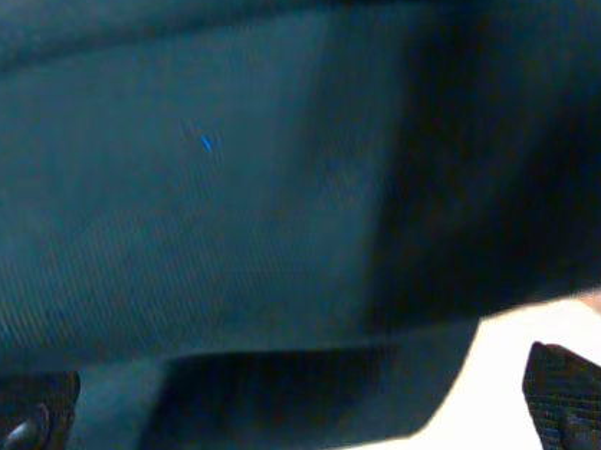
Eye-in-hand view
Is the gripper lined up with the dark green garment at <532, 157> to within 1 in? no
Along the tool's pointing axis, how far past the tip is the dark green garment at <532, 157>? approx. 1.5 in
